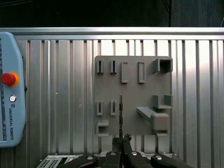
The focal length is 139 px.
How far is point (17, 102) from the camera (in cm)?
34.6
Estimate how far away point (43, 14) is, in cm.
121.1
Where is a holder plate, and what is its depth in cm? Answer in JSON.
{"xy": [133, 70], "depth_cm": 38.0}
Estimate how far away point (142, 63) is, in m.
0.372
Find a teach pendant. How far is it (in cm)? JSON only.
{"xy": [11, 88], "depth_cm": 34.6}
